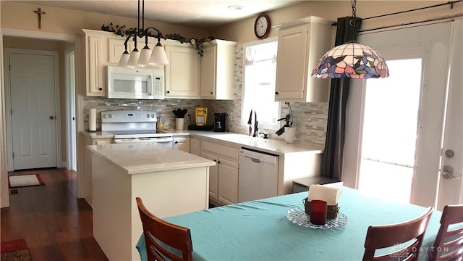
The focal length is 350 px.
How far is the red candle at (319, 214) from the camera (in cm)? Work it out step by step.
Endpoints: (318, 199), (318, 225)
Physical span ≈ 12.1 cm
Span in the image = 225 − 199 = 26 px
Depth = focal length × physical span / span in the image = 350 × 12.1 / 26 = 162.9 cm
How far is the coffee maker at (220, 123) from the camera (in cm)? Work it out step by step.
Endpoints: (220, 112), (220, 132)
Physical span ≈ 27.3 cm
Span in the image = 132 − 112 = 20 px
Depth = focal length × physical span / span in the image = 350 × 27.3 / 20 = 477.8 cm
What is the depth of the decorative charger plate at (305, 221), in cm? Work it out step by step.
Endpoints: (286, 215), (347, 223)
Physical span ≈ 30.2 cm
Span in the image = √((347 − 286)² + (223 − 215)²) = 62 px
Depth = focal length × physical span / span in the image = 350 × 30.2 / 62 = 170.5 cm
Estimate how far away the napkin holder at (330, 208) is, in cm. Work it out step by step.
Endpoints: (302, 203), (339, 210)
Physical span ≈ 18.3 cm
Span in the image = √((339 − 302)² + (210 − 203)²) = 38 px
Depth = focal length × physical span / span in the image = 350 × 18.3 / 38 = 168.6 cm
